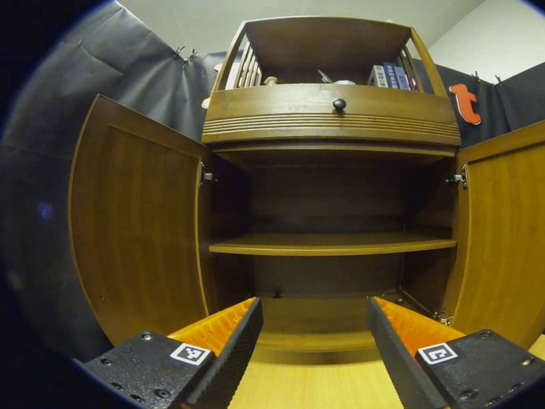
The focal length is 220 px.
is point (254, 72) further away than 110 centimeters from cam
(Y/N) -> N
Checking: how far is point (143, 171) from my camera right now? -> around 27.7 centimeters
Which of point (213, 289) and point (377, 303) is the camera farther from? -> point (213, 289)
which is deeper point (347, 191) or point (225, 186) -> point (347, 191)
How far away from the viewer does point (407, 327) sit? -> around 8.6 centimeters
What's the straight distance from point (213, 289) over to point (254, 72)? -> around 74.9 centimeters
